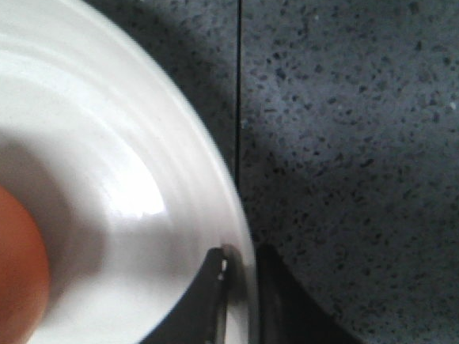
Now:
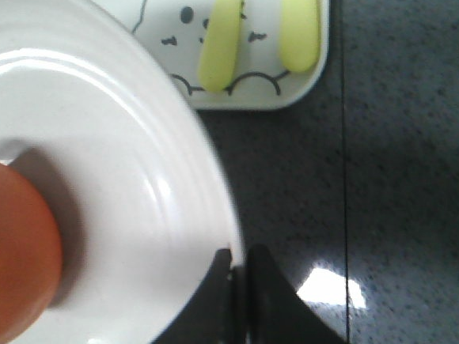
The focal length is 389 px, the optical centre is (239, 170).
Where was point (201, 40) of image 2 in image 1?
out of view
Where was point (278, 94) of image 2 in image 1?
out of view
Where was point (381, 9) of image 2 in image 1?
out of view
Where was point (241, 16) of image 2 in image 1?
out of view
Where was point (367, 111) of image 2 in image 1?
out of view
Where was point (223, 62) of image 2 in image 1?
out of view
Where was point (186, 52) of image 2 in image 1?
out of view
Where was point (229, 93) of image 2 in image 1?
out of view
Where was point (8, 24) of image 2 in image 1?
out of view
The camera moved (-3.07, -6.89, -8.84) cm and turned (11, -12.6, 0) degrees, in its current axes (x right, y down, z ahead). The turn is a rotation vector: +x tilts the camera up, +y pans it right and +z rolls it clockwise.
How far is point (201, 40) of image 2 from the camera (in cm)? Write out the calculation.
Match in image 1: out of view, so can't triangulate
Depth ≈ 24.4 cm
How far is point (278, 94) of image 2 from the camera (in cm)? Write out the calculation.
Match in image 1: out of view, so can't triangulate
Depth ≈ 22.2 cm
